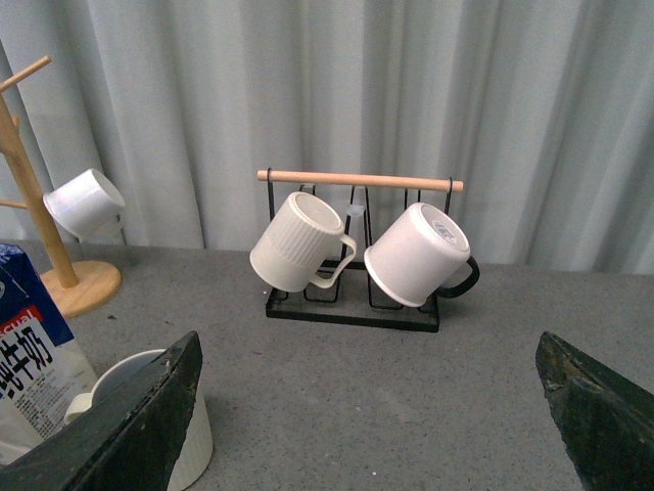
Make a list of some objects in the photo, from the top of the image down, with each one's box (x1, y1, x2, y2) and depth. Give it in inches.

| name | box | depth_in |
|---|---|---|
| gray curtain | [0, 0, 654, 273] | 21.1 |
| wooden mug tree | [0, 56, 122, 318] | 22.7 |
| white mug | [43, 169, 126, 238] | 20.0 |
| black mug rack | [259, 169, 479, 332] | 22.4 |
| white mug | [249, 191, 357, 293] | 18.2 |
| white mug | [364, 203, 479, 307] | 16.8 |
| milk carton | [0, 243, 97, 464] | 12.9 |
| white mug | [64, 349, 213, 491] | 13.3 |

